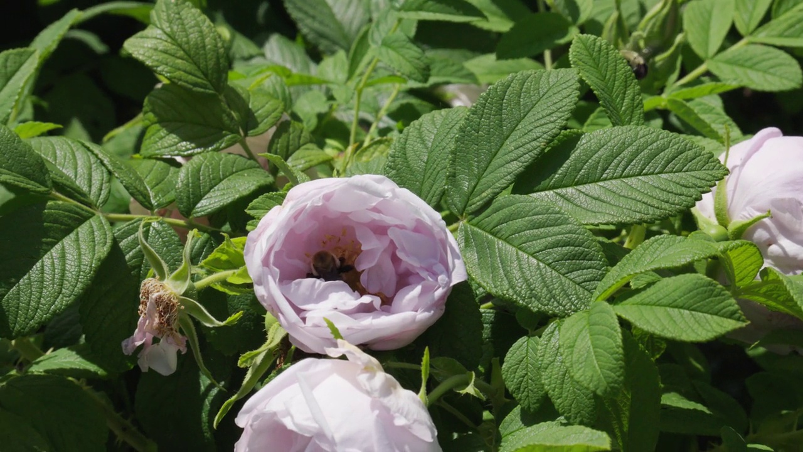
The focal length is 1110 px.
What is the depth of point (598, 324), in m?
0.28
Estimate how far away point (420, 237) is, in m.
0.29
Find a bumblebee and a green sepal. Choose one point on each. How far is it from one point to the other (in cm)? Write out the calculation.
Bumblebee: at (327, 266), depth ≈ 30.3 cm
Green sepal: at (255, 366), depth ≈ 29.0 cm
Offset across the image ≈ 3.2 cm
Depth offset = 30.3 - 29.0 = 1.3 cm
Distance = √(offset across the image² + depth offset²) = √(3.2² + 1.3²) = 3.5 cm
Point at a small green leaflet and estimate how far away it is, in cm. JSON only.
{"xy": [625, 176], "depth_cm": 31.4}
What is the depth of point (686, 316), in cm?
27.6
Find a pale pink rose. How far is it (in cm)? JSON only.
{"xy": [366, 267], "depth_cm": 29.8}
